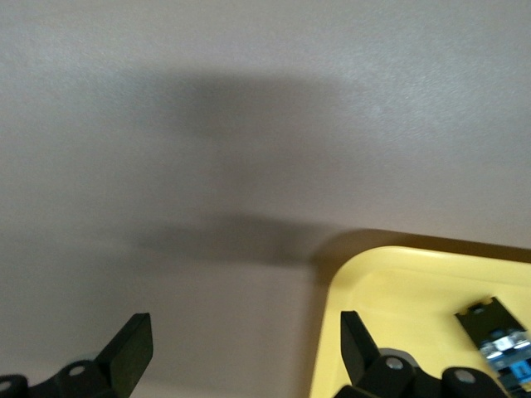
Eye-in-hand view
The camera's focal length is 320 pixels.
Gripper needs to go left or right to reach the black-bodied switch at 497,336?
right

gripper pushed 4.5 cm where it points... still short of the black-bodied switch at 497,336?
no

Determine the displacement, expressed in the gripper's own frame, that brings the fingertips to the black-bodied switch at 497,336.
right by 14.8 cm, down by 2.4 cm and forward by 2.2 cm

